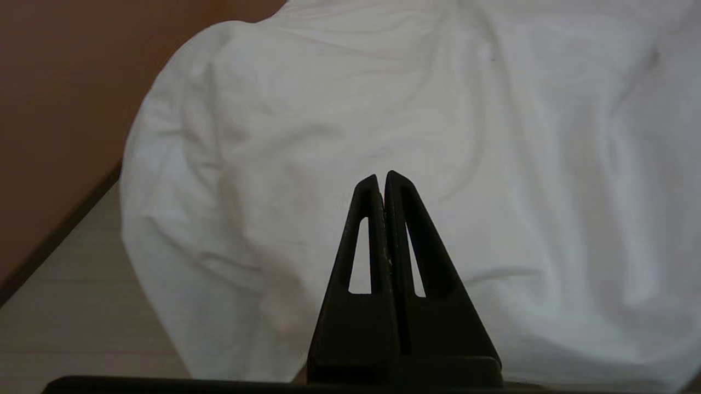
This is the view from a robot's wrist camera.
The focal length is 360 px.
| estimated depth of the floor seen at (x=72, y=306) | 90 centimetres. |
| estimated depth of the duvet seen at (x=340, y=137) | 26 centimetres. |
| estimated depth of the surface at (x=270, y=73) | 30 centimetres. |
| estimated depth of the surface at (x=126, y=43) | 135 centimetres. |
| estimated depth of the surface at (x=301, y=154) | 26 centimetres. |
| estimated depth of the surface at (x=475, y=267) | 21 centimetres. |
